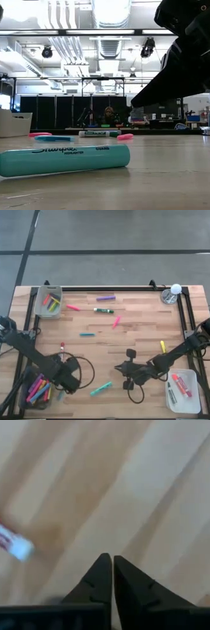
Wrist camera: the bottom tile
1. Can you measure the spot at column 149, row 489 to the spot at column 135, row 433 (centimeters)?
4.7 centimeters
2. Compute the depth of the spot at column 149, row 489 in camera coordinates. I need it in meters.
0.175 meters
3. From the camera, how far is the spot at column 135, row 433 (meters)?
0.166 meters
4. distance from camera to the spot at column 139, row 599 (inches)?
2.5 inches
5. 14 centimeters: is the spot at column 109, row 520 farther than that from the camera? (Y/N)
Y
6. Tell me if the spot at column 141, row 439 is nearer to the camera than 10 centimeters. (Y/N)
N
